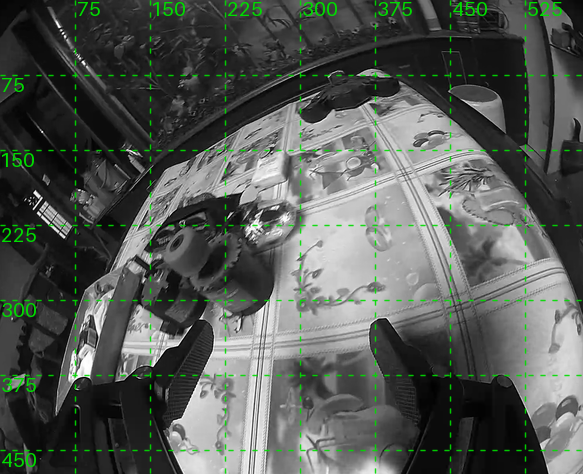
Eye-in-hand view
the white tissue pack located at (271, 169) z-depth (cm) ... 36.2
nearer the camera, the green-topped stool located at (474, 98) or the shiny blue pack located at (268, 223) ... shiny blue pack
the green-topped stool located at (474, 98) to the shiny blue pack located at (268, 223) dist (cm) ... 114.2
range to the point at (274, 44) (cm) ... 101.2
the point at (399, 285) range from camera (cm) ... 16.4
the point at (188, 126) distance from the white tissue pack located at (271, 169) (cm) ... 124.4
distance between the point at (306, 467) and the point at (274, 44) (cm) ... 147.2
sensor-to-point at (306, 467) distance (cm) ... 10.9
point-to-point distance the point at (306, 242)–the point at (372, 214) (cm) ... 7.0
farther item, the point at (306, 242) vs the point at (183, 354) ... point at (306, 242)
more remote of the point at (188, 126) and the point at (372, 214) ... point at (188, 126)
